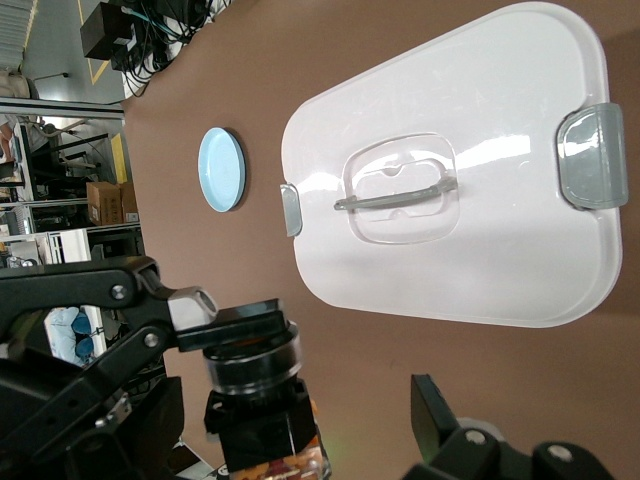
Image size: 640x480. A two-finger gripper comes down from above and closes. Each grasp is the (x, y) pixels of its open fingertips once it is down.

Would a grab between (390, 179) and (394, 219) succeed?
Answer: Yes

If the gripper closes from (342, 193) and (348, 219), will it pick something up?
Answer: No

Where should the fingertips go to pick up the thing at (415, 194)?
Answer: [[387, 184], [391, 214]]

